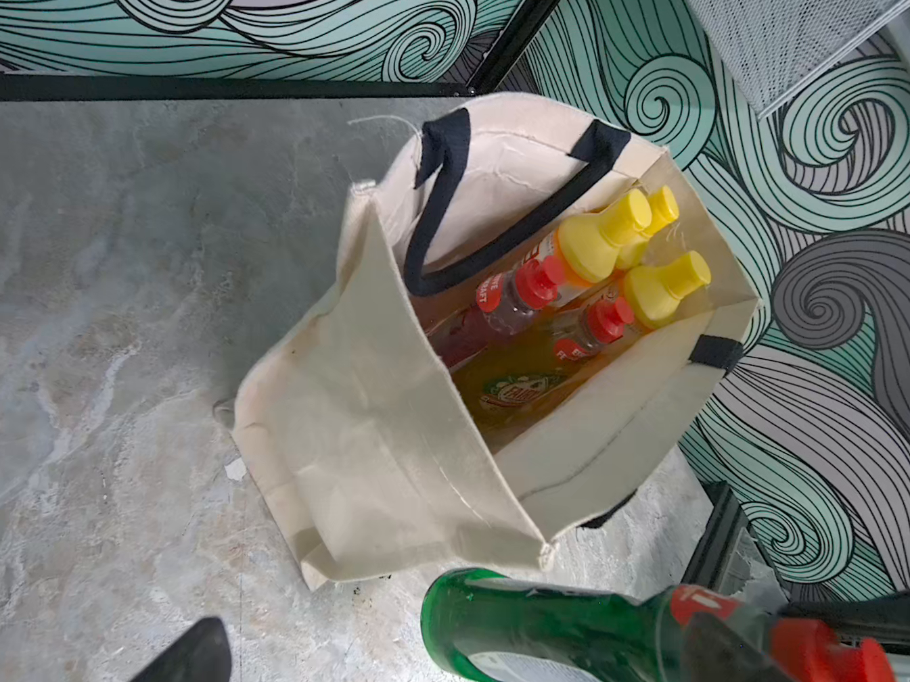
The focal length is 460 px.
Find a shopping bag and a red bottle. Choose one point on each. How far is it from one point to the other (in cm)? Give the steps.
Shopping bag: at (389, 491), depth: about 22.9 cm
Red bottle: at (515, 293), depth: about 31.5 cm
Offset across the image: about 13.0 cm
Depth offset = 31.5 - 22.9 = 8.6 cm
Straight-line distance = sqrt(offset across the image^2 + depth offset^2) = sqrt(13.0^2 + 8.6^2) = 15.6 cm
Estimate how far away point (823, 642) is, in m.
0.152
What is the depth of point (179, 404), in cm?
33.6
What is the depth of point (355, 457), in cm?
23.9
